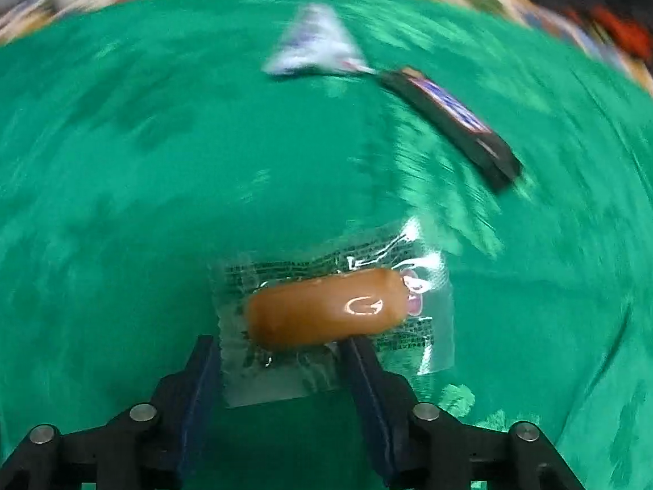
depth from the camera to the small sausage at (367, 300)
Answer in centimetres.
11.2
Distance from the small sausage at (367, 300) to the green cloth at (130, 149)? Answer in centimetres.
16.0
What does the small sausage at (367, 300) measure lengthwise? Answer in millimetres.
58
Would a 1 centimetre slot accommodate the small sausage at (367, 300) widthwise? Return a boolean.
false
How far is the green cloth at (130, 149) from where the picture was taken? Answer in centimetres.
18.8
